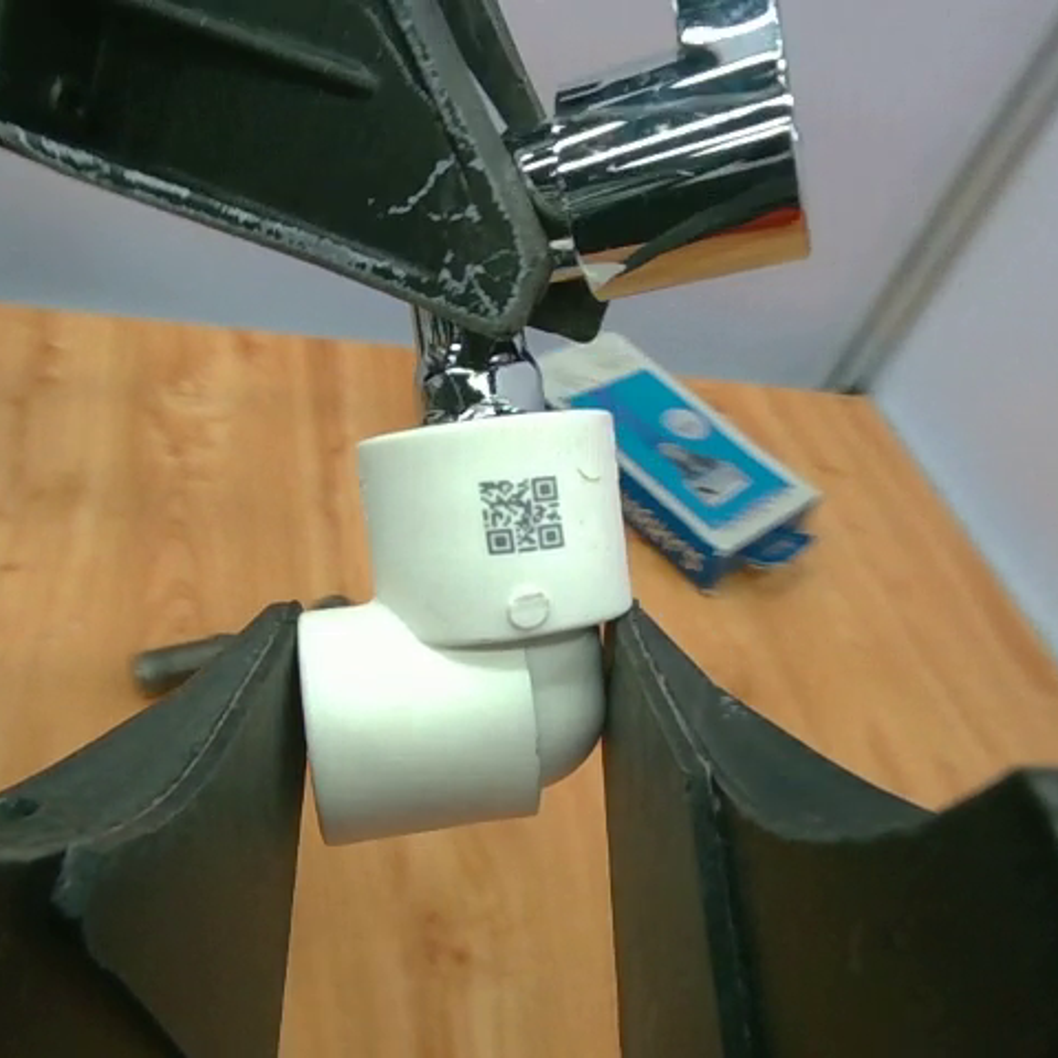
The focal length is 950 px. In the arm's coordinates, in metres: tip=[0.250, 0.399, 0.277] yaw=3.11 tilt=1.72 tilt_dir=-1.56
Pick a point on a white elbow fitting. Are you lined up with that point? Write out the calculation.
White elbow fitting: at (455, 704)
Where the gripper would land if it went straight down: (417, 637)
Error right in the picture ≈ 0.003 m
Error up in the picture ≈ -0.022 m
Picture right, in the arm's axes = (cos(yaw), sin(yaw)) = (cos(3.11), sin(3.11)) = (-1.000, 0.032)
Picture up, in the arm's axes = (-sin(yaw), cos(yaw)) = (-0.032, -1.000)
Move = error right · picture right + error up · picture up = 0.003 · (-1.000, 0.032) + (-0.022) · (-0.032, -1.000) = (-0.002, 0.022) m
Target = tip + move = (0.250, 0.399) + (-0.002, 0.022) = (0.248, 0.421) m
Length of the move = √((-0.002)² + 0.022²) = 0.022 m
Lined up (within 0.02 m)? 0.022 ≥ 0.02, so no
